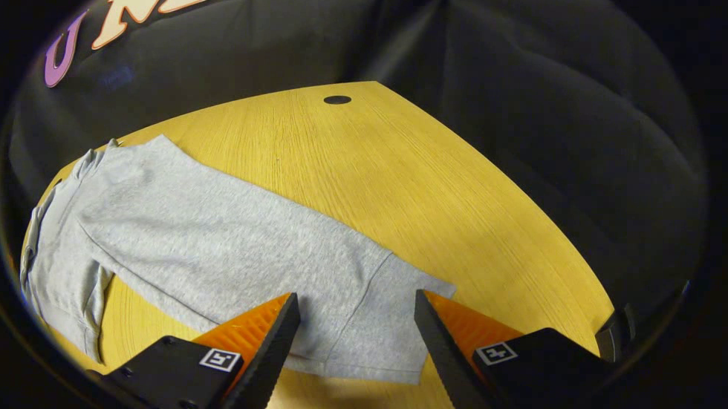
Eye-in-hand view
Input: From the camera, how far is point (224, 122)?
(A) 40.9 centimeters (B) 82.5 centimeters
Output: (A) 40.9 centimeters
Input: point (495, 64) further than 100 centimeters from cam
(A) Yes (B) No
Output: (B) No
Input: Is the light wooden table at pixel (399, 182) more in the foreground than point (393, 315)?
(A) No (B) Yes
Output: (A) No
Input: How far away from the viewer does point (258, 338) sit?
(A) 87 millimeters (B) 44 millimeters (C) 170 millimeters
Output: (A) 87 millimeters
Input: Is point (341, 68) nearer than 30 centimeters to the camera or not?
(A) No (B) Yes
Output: (A) No
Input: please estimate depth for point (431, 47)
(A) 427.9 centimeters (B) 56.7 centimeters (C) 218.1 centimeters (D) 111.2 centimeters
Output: (B) 56.7 centimeters
